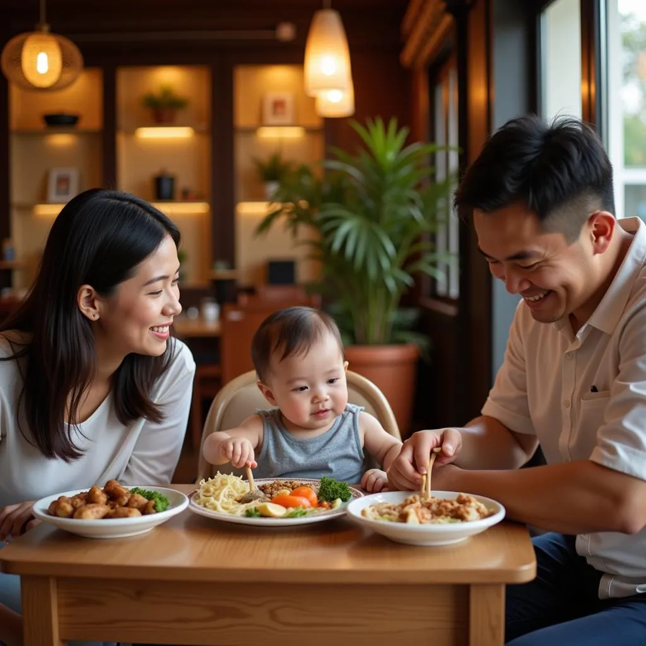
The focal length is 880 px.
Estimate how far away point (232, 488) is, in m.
1.512
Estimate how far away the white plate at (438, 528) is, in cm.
130.7
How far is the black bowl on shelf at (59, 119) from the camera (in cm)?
725.8
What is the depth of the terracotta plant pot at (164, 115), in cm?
726.2
